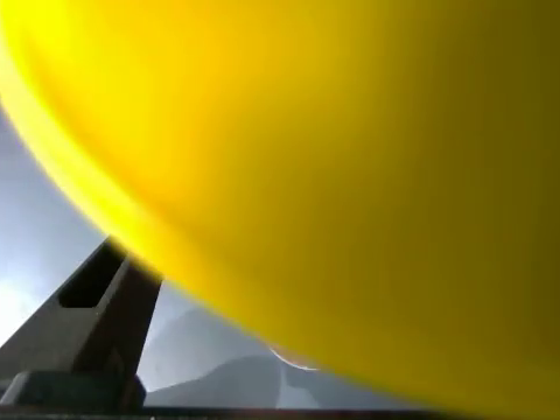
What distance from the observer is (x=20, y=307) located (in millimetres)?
224

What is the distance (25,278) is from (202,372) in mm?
121

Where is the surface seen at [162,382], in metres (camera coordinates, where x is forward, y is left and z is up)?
(0.205, 0.062, -0.092)

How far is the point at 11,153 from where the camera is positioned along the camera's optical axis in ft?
0.880

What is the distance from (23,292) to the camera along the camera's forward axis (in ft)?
0.748

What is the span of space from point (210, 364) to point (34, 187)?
0.165 metres

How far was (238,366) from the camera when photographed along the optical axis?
20.8cm

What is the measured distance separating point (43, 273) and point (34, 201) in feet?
0.169

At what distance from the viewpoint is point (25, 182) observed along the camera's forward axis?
0.259m

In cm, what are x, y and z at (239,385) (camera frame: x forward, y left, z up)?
(20.3, 2.1, -9.3)

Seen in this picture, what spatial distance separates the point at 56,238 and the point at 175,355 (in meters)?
0.107

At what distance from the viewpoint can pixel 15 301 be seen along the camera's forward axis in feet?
0.741

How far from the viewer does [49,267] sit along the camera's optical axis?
234 millimetres

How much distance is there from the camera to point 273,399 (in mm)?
199

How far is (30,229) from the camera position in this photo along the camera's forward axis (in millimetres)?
245

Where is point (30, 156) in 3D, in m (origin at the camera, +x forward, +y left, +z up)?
(0.266, 0.168, 0.036)
